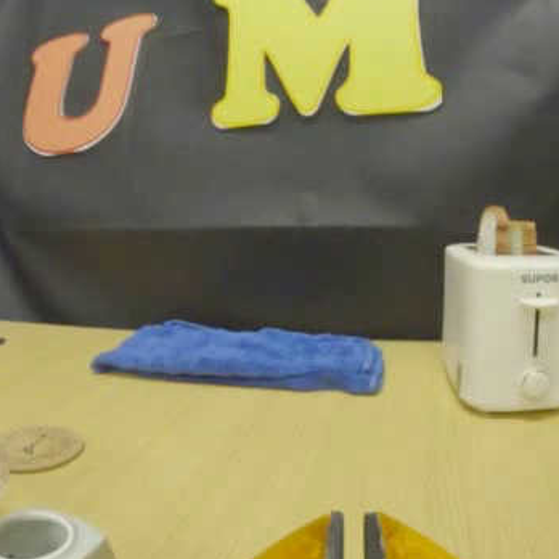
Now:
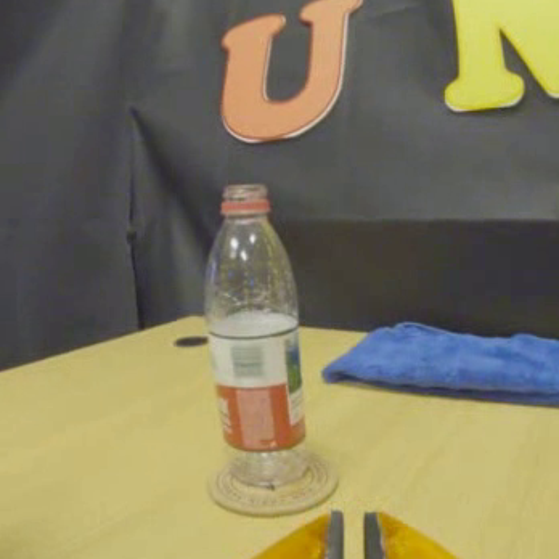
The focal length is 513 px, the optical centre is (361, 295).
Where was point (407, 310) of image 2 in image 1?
[177, 310]
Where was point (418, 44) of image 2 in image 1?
[197, 64]
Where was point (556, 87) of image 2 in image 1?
[307, 106]
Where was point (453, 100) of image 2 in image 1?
[218, 118]
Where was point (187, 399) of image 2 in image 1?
out of view
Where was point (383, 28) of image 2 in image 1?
[169, 49]
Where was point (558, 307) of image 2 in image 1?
[302, 304]
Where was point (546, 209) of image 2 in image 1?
[289, 216]
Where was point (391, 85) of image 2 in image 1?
[169, 103]
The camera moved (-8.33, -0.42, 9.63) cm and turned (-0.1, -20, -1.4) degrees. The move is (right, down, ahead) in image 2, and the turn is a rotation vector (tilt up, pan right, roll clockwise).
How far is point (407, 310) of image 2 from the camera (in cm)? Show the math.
In image 1: (177, 310)
Lens distortion: too large to triangulate
Depth by eye ≈ 75.7 cm
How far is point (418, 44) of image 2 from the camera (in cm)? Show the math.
In image 1: (197, 64)
Lens distortion: too large to triangulate
Depth by eye ≈ 69.6 cm
